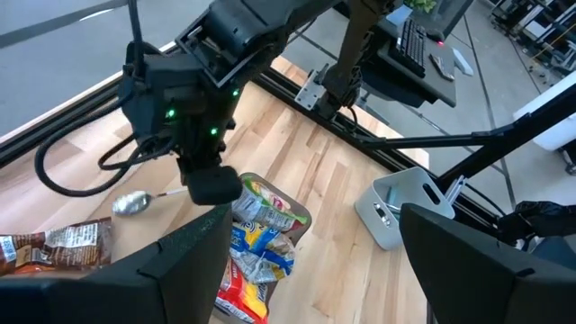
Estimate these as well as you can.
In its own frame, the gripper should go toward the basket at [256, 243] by 5.4 cm to the left and 16.8 cm down.
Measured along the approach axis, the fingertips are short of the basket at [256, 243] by 22.3 cm.
